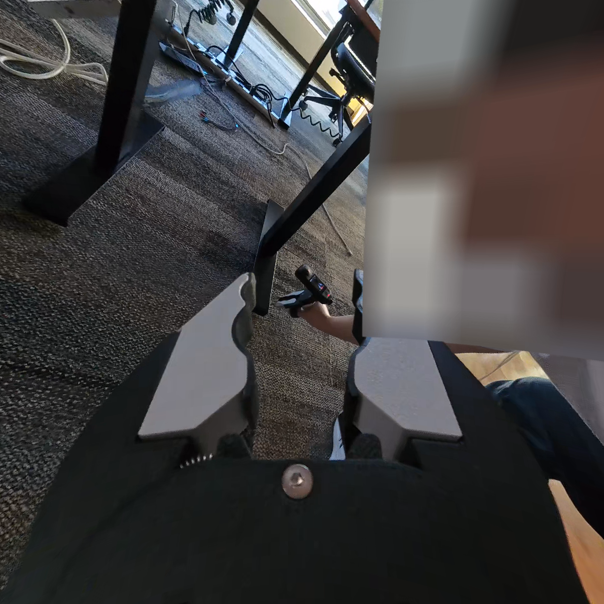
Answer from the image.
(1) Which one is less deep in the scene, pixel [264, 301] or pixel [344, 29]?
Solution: It's pixel [264, 301].
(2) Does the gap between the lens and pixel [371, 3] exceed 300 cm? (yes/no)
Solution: No.
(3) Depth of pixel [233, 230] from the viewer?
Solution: I'd say 90 cm.
